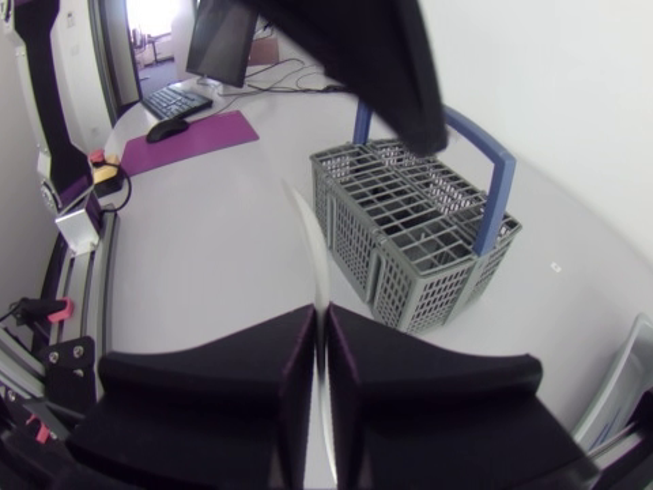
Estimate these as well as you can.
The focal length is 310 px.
Depth check: is point 493,230 in front of point 438,131 from the camera's point of view?
Answer: no
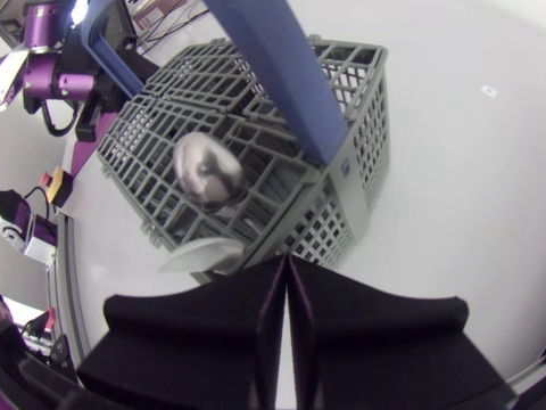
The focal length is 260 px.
Depth check: is the white utensil at 204,253 in front of point 461,62 from the camera's point of view?
Answer: yes
